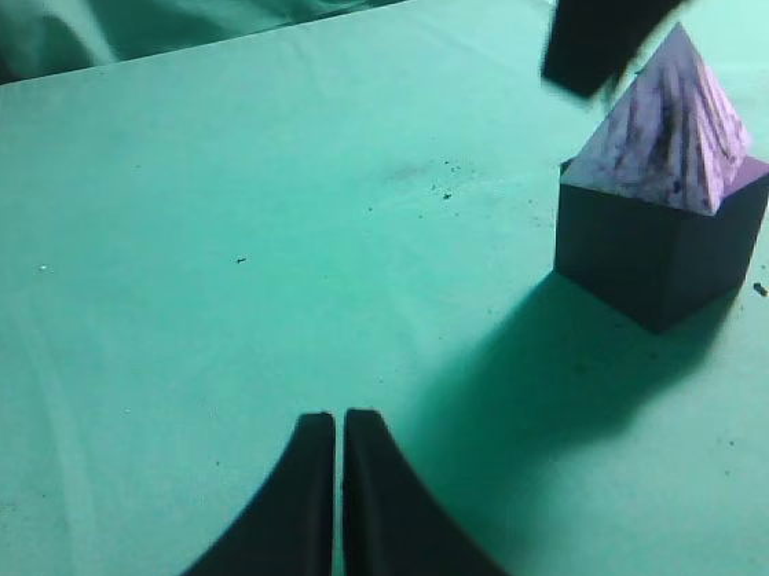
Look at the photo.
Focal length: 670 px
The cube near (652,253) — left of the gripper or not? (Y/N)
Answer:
N
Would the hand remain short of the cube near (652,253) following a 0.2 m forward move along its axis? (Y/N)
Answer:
N
